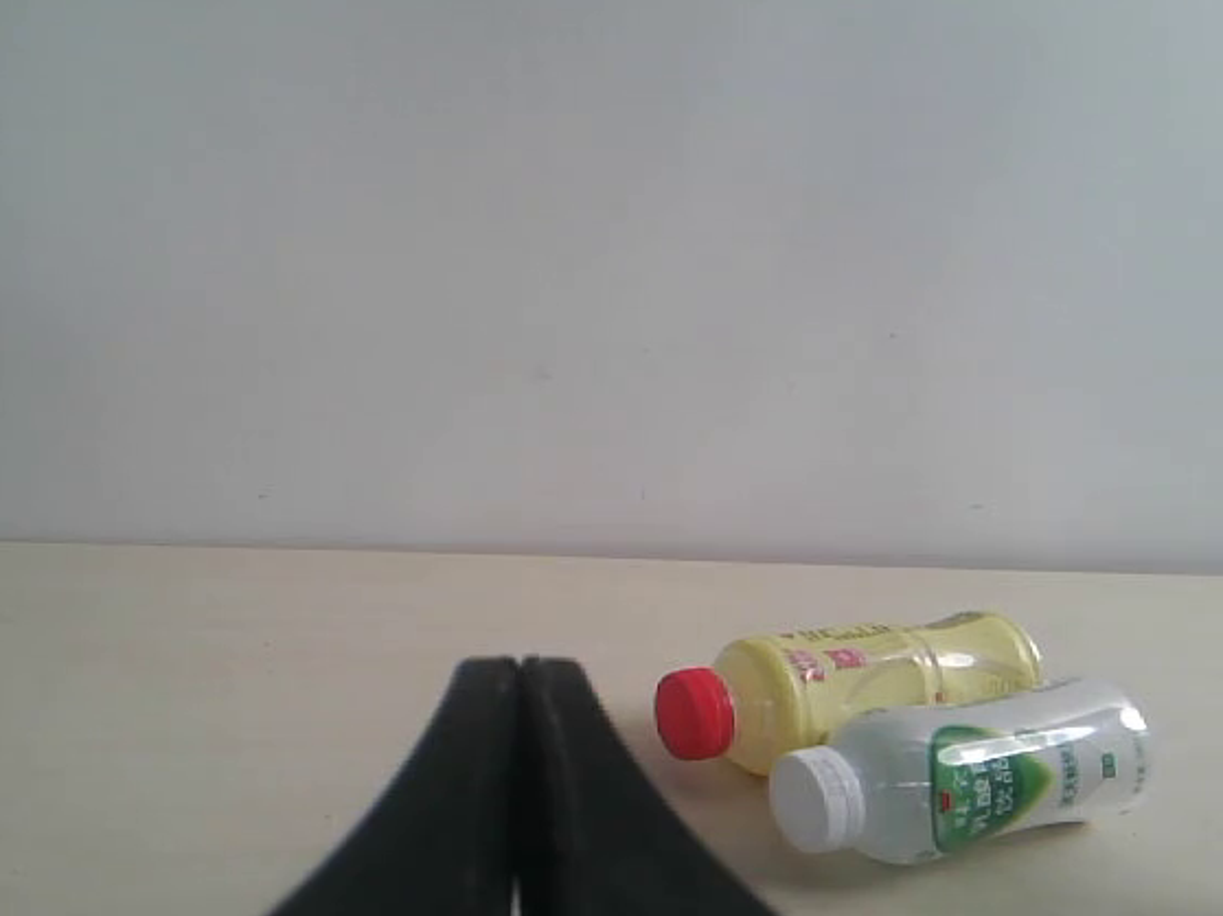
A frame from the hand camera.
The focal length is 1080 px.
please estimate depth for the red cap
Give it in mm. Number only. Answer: 491
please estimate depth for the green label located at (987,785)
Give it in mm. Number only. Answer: 446
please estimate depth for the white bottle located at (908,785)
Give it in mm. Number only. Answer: 436
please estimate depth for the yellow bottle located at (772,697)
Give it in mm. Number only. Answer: 489
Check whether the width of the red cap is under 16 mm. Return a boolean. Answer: false
